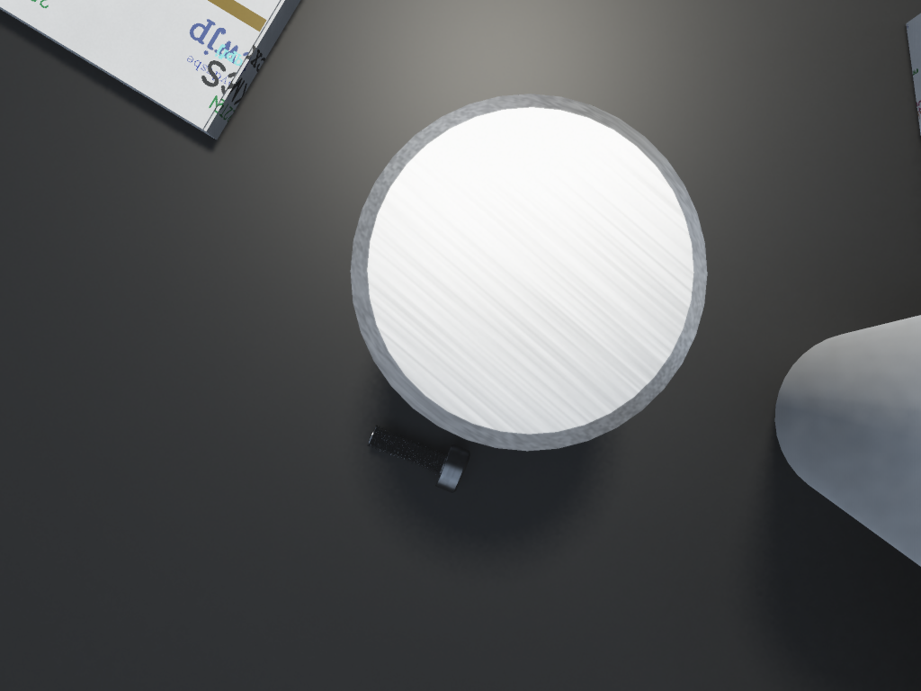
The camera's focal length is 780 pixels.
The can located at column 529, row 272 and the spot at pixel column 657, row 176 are 3 cm apart.
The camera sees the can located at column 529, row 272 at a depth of 16 cm.
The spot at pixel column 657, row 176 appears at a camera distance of 16 cm.
